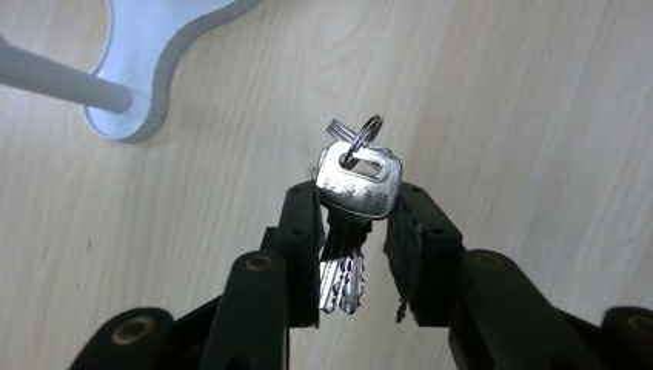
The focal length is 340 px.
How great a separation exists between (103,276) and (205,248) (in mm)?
87

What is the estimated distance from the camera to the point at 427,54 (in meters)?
0.21

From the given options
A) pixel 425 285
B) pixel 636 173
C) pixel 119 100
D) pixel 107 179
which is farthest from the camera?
pixel 107 179

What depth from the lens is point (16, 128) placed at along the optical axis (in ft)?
0.86

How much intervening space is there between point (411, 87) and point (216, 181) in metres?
0.14

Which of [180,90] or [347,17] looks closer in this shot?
[347,17]

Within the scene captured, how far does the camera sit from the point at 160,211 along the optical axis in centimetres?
24.0

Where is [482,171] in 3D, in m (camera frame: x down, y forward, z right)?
(-0.008, 0.201, 0.094)

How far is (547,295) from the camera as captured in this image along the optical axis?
19.5cm

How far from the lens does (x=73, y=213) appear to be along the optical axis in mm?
254

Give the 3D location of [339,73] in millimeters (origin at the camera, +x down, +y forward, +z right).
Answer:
(-73, 217, 8)

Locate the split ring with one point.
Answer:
[365,137]

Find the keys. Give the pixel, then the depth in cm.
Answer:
(350,205), 9.3 cm

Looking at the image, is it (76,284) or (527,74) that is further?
(76,284)

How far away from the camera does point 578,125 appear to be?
0.628 ft

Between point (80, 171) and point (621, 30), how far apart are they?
36.7cm

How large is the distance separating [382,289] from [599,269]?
0.407ft

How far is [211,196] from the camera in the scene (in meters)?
0.23

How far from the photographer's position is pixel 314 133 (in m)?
0.22
